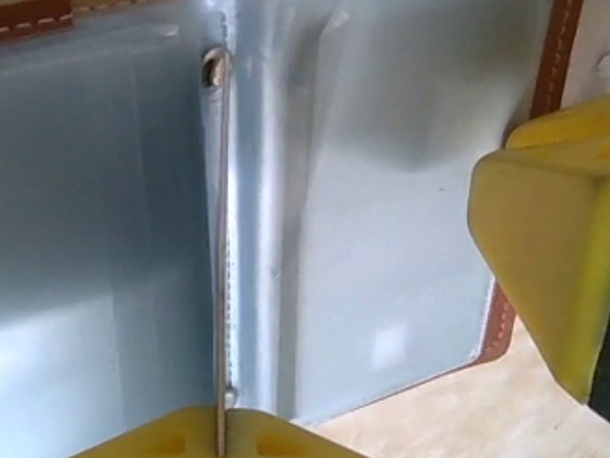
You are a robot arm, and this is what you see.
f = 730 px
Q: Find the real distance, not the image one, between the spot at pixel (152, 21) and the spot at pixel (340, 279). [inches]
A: 2.4 inches
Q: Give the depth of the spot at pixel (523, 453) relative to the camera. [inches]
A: 9.5 inches
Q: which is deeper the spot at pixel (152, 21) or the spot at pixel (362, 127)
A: The spot at pixel (362, 127)
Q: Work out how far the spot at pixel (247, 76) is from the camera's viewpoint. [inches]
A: 4.4 inches
